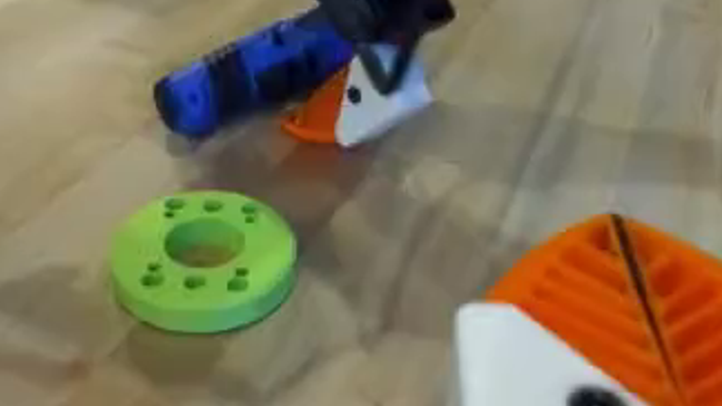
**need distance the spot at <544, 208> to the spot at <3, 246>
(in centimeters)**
29.4 cm

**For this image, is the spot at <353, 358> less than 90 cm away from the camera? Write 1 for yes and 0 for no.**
1

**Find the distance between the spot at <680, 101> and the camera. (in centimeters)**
59.8 cm

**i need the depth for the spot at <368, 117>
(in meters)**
0.477 m

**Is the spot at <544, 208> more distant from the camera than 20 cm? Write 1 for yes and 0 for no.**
1

